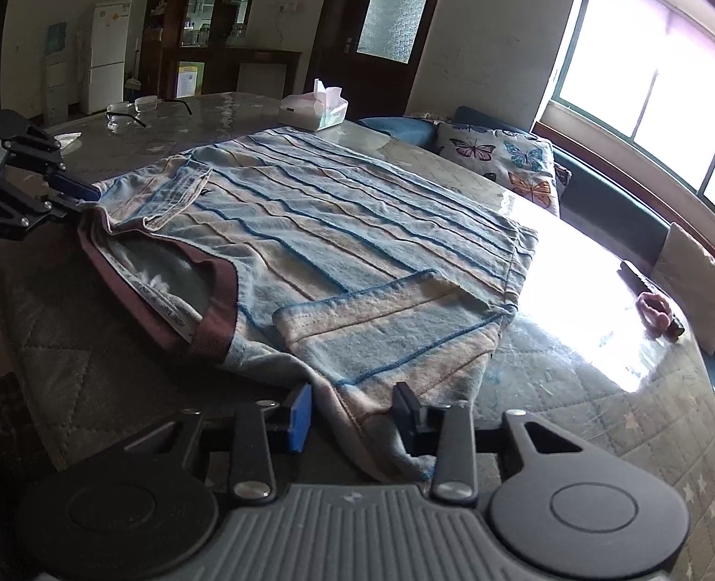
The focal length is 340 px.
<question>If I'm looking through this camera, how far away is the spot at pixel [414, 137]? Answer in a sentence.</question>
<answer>That's 57.4in.</answer>
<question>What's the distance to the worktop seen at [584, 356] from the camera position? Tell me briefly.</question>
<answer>9.9in.</answer>
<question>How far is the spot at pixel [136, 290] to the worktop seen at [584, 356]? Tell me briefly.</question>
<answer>~13.8in</answer>
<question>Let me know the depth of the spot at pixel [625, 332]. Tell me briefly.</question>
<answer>12.1in.</answer>
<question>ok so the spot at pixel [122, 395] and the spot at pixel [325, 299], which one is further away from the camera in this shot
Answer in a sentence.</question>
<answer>The farther one is the spot at pixel [325, 299].</answer>
